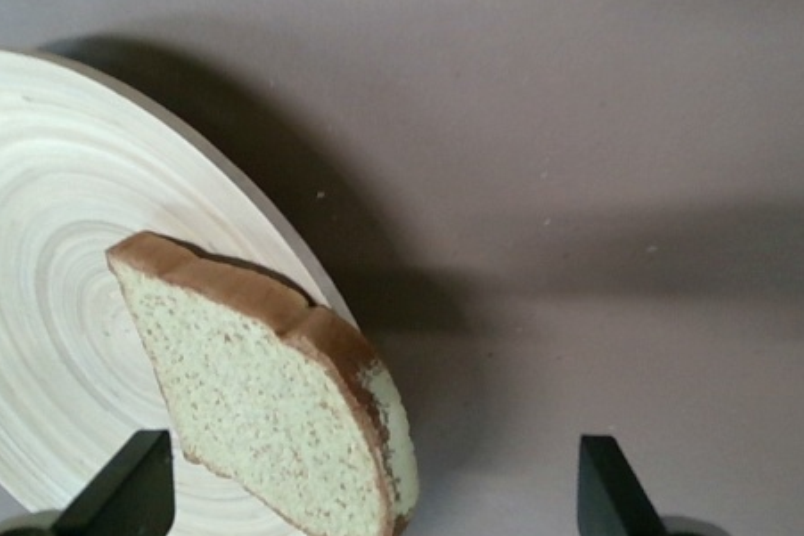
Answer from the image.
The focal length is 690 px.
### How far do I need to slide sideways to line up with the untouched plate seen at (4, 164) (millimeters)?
170 mm left

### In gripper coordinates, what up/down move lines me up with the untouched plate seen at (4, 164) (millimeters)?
59 mm up

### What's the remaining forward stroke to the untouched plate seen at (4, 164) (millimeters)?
141 mm

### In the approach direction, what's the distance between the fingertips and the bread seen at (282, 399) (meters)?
0.071 m

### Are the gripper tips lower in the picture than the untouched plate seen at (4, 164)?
yes

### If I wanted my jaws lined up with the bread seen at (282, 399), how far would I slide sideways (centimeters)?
3.8 cm left

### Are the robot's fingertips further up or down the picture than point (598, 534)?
up

